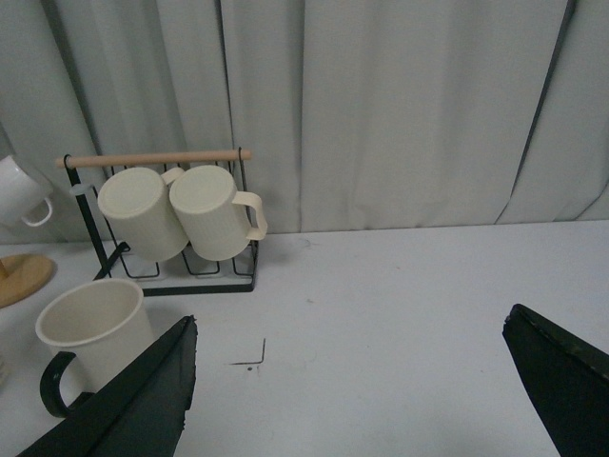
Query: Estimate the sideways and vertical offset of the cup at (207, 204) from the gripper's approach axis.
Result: 11.6 cm left; 11.2 cm down
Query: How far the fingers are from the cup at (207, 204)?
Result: roughly 34.2 cm
